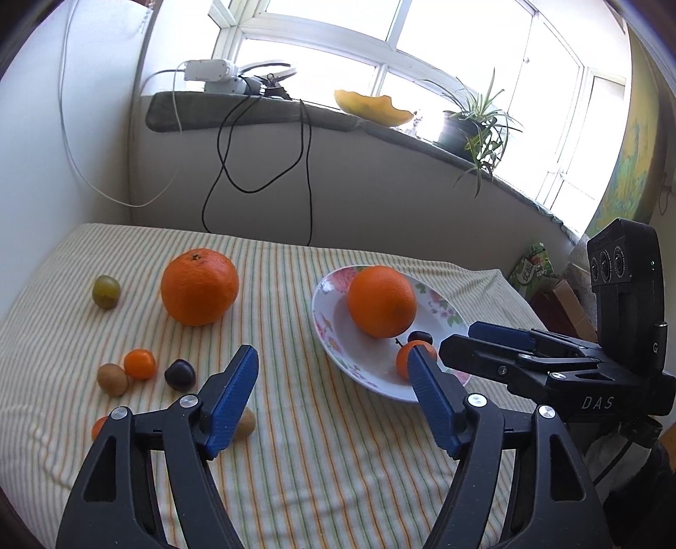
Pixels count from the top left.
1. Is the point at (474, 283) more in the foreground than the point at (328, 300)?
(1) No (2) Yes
(1)
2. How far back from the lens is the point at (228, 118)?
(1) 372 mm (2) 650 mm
(1)
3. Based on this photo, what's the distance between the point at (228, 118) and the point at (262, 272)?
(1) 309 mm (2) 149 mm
(1)
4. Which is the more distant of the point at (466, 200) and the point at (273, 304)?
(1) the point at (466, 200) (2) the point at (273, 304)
(1)
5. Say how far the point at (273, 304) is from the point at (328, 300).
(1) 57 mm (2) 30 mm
(1)
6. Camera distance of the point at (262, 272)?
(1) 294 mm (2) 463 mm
(1)
